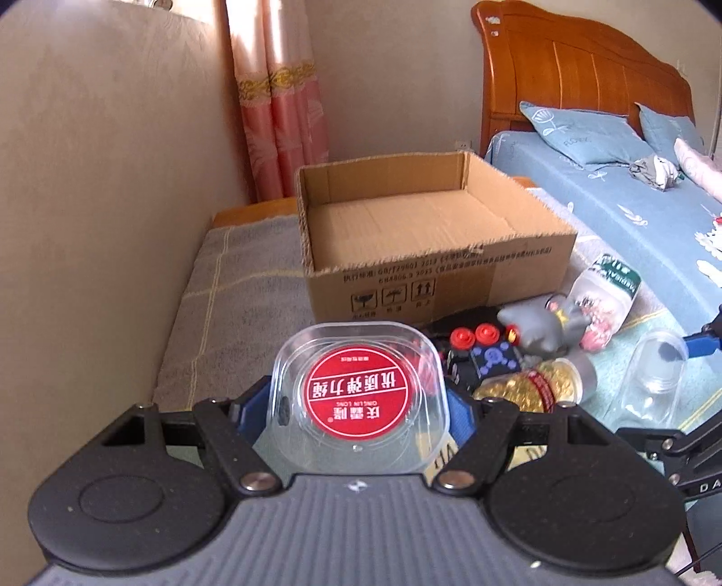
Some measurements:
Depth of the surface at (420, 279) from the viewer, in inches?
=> 10.2 inches
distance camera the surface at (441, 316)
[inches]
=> 11.6 inches
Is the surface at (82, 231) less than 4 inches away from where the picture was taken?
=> nope
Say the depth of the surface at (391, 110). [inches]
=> 50.2 inches
